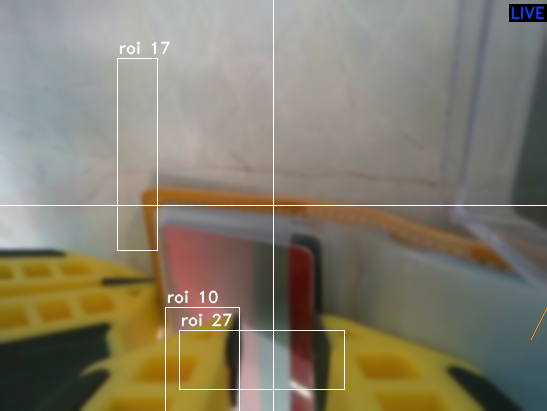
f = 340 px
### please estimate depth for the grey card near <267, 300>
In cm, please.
9.6 centimetres

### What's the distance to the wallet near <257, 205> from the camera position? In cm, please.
9.9 centimetres

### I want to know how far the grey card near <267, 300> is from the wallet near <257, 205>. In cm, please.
2.7 centimetres

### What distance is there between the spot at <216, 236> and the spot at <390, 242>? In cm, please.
4.9 centimetres

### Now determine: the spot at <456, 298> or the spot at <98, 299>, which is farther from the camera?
the spot at <98, 299>

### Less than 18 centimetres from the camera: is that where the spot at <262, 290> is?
yes

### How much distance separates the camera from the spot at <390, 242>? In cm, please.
8.2 centimetres

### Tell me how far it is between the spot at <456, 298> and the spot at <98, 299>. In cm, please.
10.4 centimetres

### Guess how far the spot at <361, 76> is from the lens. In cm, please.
7.7 centimetres

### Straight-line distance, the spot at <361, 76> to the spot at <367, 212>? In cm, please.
3.3 centimetres

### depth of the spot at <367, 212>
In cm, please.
8.5 centimetres

